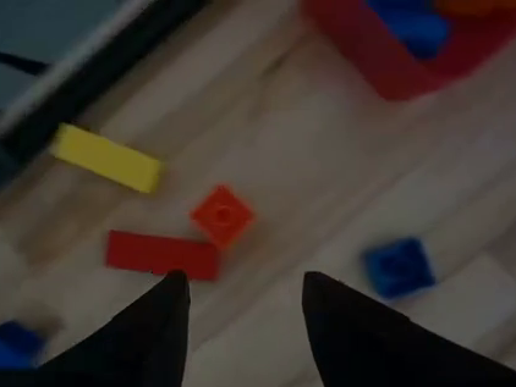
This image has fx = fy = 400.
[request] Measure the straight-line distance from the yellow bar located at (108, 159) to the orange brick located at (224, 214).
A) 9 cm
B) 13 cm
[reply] A)
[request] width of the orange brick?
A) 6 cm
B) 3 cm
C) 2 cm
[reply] B)
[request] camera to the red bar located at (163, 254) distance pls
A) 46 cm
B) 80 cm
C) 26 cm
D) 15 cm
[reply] C)
